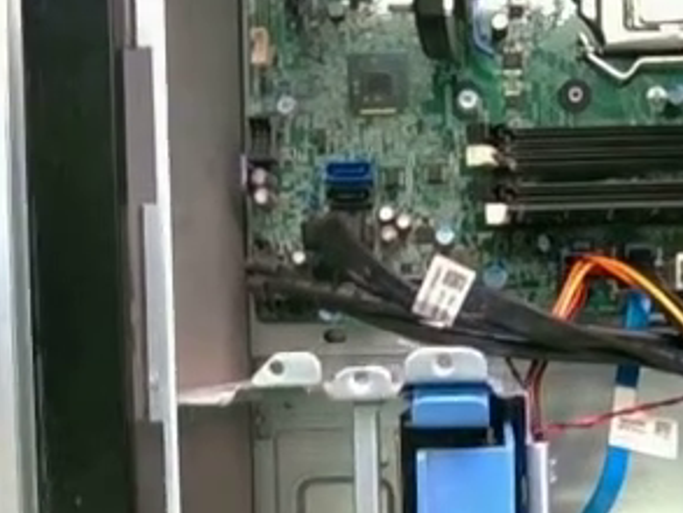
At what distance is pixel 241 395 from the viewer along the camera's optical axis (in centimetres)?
20.7

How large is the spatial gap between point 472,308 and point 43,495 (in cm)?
13.0

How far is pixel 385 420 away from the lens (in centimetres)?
20.4

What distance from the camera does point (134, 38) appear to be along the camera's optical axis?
200 millimetres

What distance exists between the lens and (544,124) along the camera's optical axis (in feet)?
1.100

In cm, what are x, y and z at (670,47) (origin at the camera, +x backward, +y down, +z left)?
(-32.8, -7.4, -11.7)

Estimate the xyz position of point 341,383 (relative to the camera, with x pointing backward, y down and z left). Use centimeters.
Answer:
(-19.7, 2.7, 0.0)

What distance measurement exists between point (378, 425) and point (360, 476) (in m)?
0.012

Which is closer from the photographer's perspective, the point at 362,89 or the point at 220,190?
the point at 220,190

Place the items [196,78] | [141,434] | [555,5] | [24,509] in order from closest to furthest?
[141,434] → [196,78] → [555,5] → [24,509]

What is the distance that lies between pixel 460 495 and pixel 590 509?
0.107 metres

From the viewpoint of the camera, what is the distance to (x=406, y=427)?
7.79 inches

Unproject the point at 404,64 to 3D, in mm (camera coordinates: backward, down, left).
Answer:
(-346, -69, -24)

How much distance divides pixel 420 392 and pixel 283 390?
32 millimetres

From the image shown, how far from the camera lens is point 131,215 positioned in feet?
0.637

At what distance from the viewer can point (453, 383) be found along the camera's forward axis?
0.196 m

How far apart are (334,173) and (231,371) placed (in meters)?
0.080

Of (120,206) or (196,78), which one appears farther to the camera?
(196,78)

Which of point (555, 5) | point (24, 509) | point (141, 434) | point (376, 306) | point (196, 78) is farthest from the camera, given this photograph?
point (24, 509)

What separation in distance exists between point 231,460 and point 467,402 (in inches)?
6.20

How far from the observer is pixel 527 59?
33.9cm

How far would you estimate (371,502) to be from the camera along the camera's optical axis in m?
0.197

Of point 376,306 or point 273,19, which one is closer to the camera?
point 376,306
